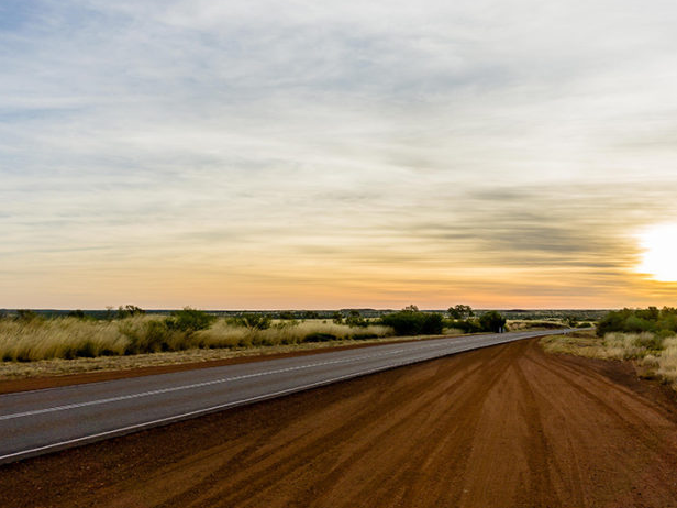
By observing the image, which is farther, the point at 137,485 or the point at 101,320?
the point at 101,320

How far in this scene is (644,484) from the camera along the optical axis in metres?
7.78

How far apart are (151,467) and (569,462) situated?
5.86 meters

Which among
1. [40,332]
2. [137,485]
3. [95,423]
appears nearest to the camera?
[137,485]

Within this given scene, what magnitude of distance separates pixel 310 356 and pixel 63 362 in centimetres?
1062

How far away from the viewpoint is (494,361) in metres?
28.0

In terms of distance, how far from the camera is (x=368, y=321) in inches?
3060

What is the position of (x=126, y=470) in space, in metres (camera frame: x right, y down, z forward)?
(-2.78, 2.86, 8.52)

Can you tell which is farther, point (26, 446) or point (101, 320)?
point (101, 320)

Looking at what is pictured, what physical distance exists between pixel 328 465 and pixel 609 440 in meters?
5.05

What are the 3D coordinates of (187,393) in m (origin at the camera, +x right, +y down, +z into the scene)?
(-3.71, 3.44, 15.74)

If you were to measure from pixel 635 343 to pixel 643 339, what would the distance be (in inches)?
114

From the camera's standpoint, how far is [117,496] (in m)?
7.38

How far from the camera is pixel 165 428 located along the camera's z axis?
11.3m

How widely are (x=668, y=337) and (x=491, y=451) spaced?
33342mm

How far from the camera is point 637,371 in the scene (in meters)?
22.0

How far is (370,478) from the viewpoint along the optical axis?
26.3 ft

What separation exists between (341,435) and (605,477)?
4364 mm

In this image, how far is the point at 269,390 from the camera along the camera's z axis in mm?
16335

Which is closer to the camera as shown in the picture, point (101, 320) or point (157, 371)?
point (157, 371)

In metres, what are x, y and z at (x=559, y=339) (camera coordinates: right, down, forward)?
(19.14, 7.38, 52.65)

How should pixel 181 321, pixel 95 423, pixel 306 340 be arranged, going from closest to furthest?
pixel 95 423 → pixel 181 321 → pixel 306 340

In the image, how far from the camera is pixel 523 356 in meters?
31.1
